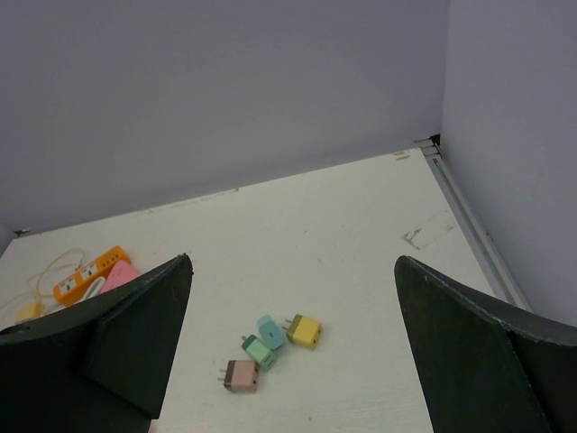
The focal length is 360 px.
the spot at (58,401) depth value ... 2.7 inches
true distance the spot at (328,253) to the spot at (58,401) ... 24.4 inches
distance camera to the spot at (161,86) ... 28.0 inches
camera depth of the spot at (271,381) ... 21.2 inches
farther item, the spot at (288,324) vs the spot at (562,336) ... the spot at (288,324)
